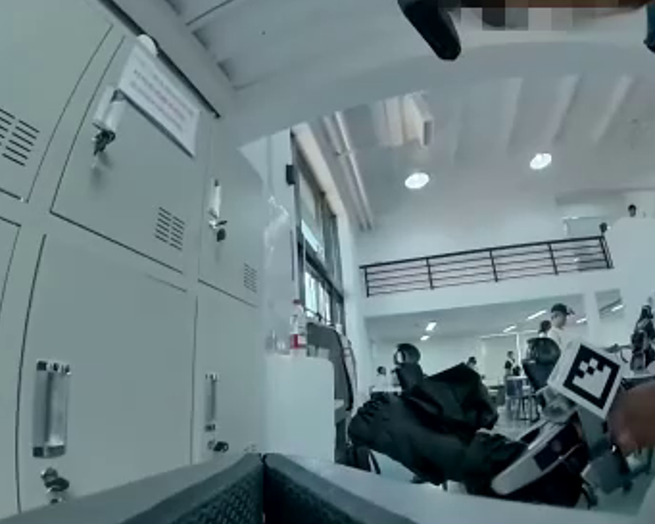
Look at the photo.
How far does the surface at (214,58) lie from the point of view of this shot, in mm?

1546mm

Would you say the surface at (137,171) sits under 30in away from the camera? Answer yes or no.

yes

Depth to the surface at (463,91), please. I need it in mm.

5373mm

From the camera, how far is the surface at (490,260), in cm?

719.1cm

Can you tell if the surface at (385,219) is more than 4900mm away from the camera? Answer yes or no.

yes

